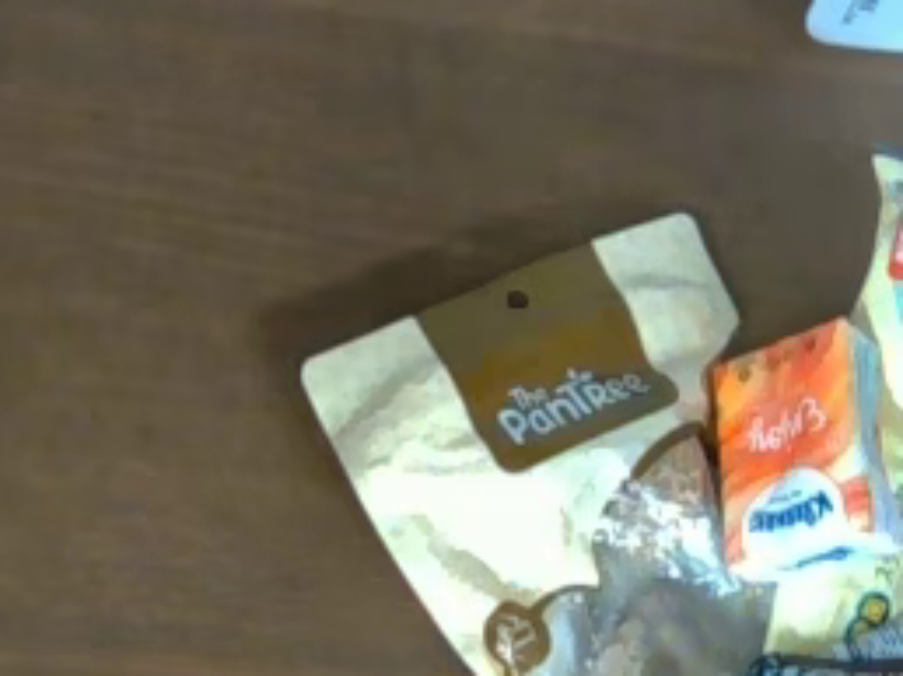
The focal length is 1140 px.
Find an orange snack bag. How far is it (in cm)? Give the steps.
Position in the image: (810, 506)
Opposite edges: (787, 341), (815, 563)
Size in pixels = sqrt((815 - 787)**2 + (563 - 341)**2) = 224 px
Real size ~ 7.4 cm
Distance = focal length * real size / size in pixels = 1140 * 7.4 / 224 = 37.7 cm
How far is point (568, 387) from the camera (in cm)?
37.3
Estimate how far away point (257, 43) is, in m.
0.417
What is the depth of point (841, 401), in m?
0.351
